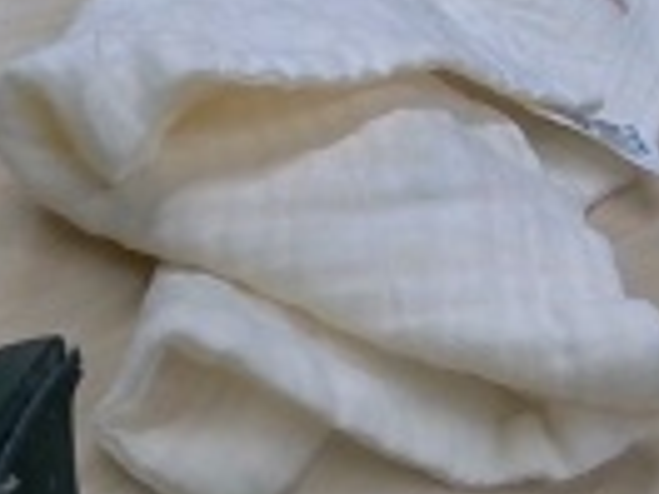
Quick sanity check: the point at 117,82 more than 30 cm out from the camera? no
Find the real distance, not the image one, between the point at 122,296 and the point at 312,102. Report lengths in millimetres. 51
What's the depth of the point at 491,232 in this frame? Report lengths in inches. 8.0
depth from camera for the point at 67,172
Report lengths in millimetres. 200
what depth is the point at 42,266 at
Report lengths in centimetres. 20.2
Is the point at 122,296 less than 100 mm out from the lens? no
